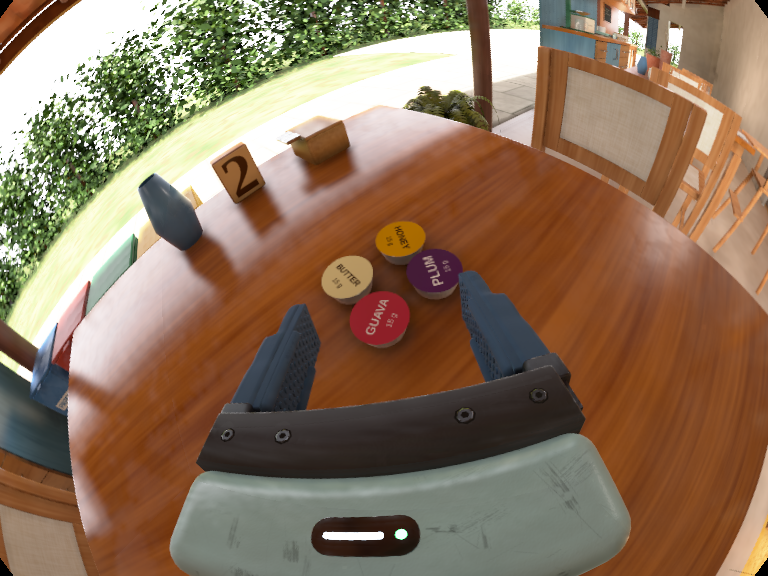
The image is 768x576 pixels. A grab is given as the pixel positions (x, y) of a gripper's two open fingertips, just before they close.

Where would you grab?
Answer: [[332, 339], [434, 313]]

